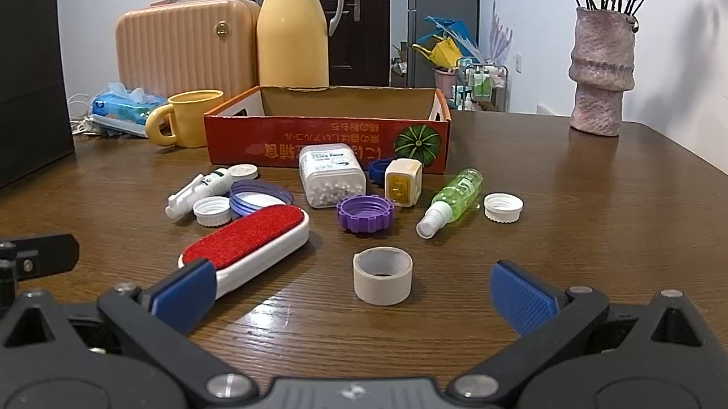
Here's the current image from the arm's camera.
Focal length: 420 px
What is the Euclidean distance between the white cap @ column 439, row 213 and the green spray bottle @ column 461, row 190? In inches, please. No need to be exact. About 2 in, straight-line.
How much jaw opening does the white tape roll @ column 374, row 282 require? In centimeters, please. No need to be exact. Just about 4 cm.
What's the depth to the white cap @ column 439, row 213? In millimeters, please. It's roughly 382 mm from the lens.
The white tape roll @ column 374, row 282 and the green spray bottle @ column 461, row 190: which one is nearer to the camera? That would be the white tape roll.
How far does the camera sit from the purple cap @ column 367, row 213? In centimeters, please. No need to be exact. Maybe 40 cm.
